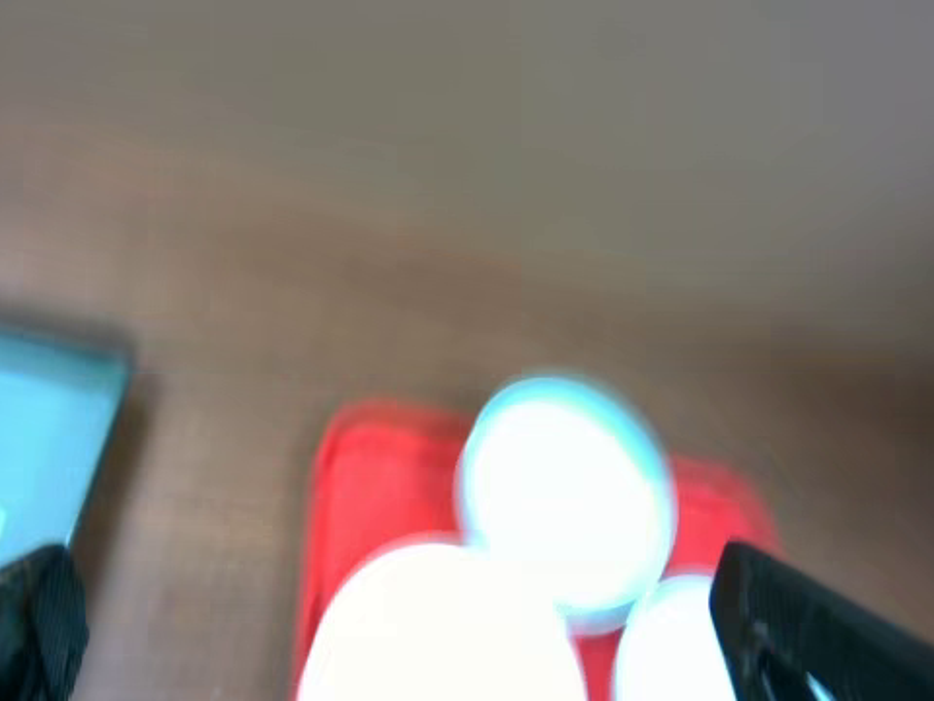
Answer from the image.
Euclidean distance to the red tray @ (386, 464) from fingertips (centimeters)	39.1
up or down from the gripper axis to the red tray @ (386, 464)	down
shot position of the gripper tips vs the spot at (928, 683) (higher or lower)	higher
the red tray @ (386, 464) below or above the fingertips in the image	above
